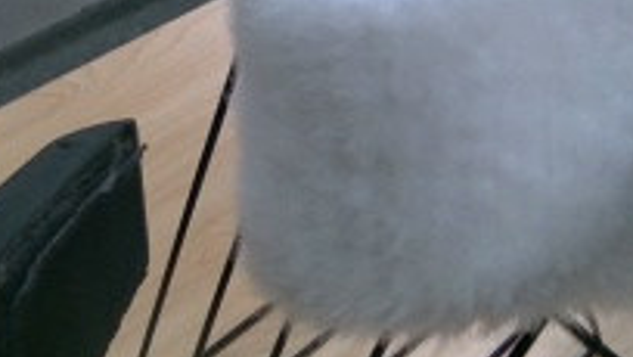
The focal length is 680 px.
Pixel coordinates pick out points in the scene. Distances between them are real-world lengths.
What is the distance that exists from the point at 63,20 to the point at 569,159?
1482 mm

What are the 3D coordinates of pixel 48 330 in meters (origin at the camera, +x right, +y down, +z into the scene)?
(-0.028, 0.016, 0.074)

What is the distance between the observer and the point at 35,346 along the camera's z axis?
0.236 feet

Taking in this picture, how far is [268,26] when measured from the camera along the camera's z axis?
83 mm

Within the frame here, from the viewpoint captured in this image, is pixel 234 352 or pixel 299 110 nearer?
pixel 299 110

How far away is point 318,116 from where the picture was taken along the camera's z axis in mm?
90

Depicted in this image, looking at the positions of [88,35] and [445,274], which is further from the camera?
[88,35]

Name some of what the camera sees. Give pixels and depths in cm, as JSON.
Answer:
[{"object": "cuff", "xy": [457, 159], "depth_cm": 9.4}]

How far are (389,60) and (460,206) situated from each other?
2.7cm

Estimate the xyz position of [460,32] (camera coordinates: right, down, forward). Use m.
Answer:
(0.018, -0.019, 0.084)

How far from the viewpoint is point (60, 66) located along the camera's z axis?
1.352 m

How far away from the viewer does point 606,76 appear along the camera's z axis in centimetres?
9.2

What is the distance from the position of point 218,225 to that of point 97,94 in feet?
0.455

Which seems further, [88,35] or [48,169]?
[88,35]

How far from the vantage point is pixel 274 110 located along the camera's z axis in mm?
92

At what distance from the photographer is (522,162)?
0.317ft

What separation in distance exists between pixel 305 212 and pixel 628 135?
0.159 ft

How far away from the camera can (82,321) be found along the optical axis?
0.082 m
